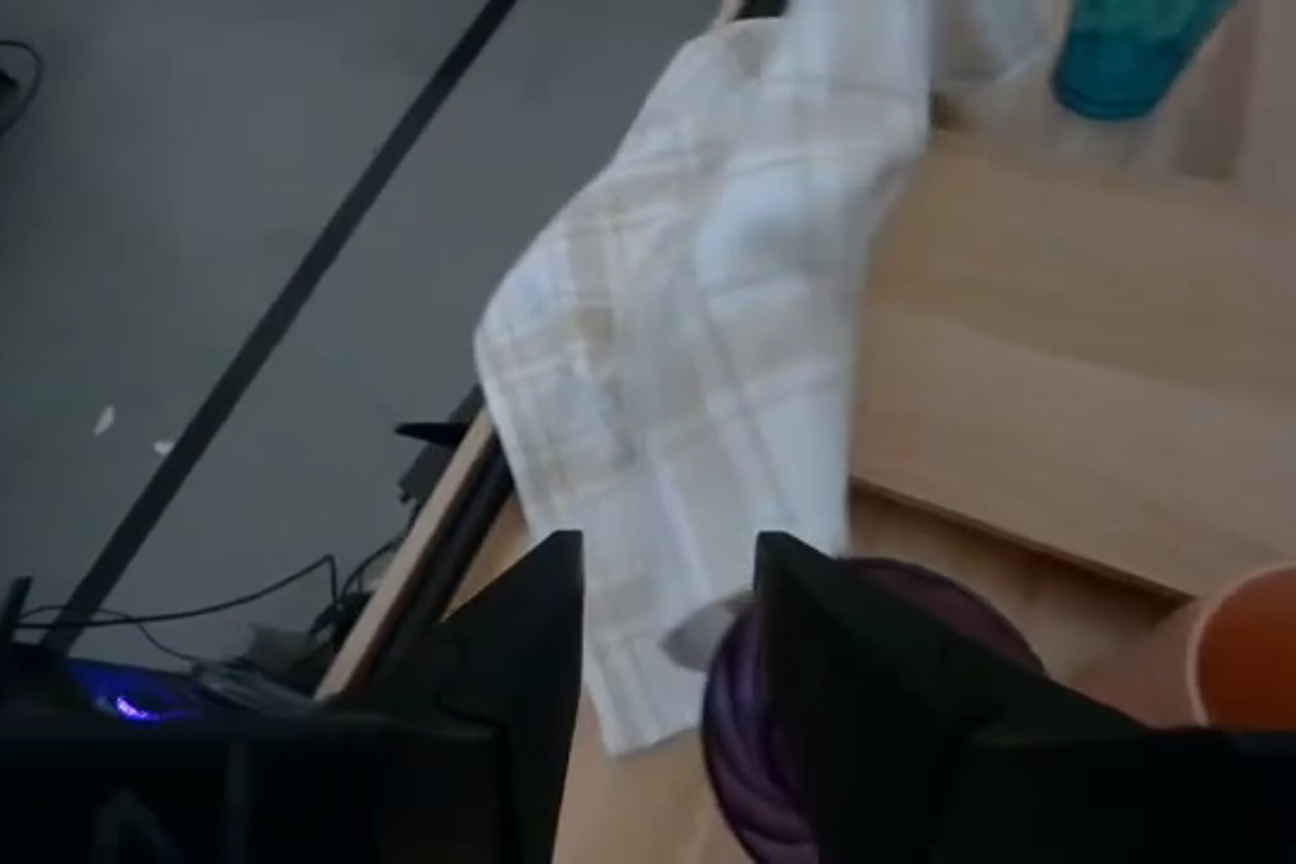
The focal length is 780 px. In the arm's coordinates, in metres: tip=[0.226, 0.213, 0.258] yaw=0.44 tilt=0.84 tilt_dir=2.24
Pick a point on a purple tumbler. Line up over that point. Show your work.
Purple tumbler: at (738, 740)
Where the gripper would land: (751, 689)
Error right in the picture: about -0.005 m
Error up in the picture: about -0.012 m
Picture right, in the arm's axes = (cos(yaw), sin(yaw)) = (cos(0.44), sin(0.44)) = (0.905, 0.426)
Picture up, in the arm's axes = (-sin(yaw), cos(yaw)) = (-0.426, 0.905)
Move = error right * picture right + error up * picture up = -0.005 * (0.905, 0.426) + (-0.012) * (-0.426, 0.905) = (0.001, -0.013) m
New position = tip + move = (0.226, 0.213) + (0.001, -0.013) = (0.227, 0.200) m
Distance to move = sqrt(0.001^2 + (-0.013)^2) = 0.013 m
Lined up before moving (within 0.02 m)? 0.013 < 0.02, so yes
